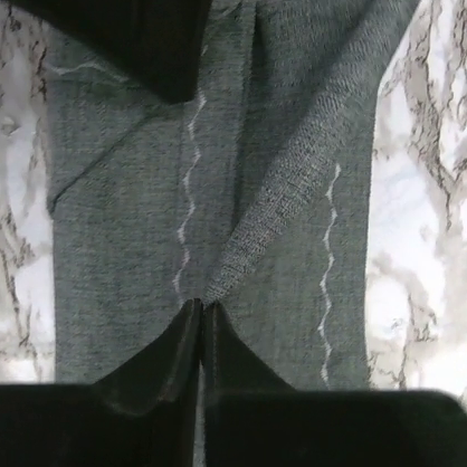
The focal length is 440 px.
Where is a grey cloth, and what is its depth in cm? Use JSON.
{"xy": [227, 197], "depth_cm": 19.0}
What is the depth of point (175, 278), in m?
0.194
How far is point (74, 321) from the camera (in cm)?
18.9
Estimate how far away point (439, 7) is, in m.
0.210
